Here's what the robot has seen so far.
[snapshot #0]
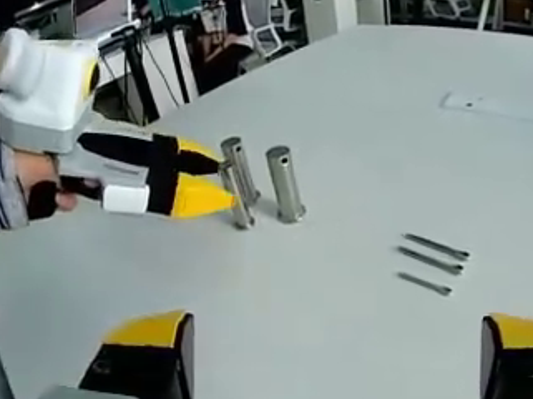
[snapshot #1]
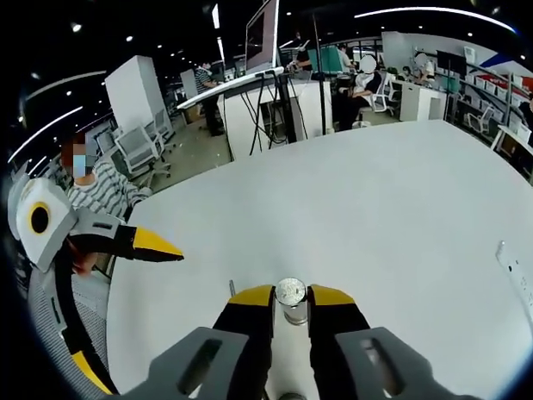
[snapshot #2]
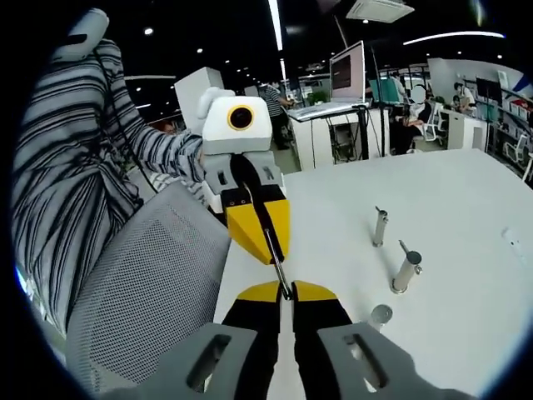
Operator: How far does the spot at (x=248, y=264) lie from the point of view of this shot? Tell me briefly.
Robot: The depth is 27.8 cm.
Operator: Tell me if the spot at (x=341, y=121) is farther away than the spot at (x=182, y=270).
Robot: Yes.
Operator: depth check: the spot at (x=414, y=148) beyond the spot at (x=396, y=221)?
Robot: Yes.
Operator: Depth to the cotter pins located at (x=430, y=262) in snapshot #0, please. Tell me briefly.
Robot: The cotter pins located at (x=430, y=262) in snapshot #0 sits about 23.0 cm away.
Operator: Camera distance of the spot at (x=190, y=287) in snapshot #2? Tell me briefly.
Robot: 23.1 cm from the camera.
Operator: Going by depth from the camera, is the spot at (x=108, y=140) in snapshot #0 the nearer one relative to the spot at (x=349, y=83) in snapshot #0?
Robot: Yes.
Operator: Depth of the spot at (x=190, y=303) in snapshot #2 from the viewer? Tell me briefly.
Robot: Looks like 21.6 cm.
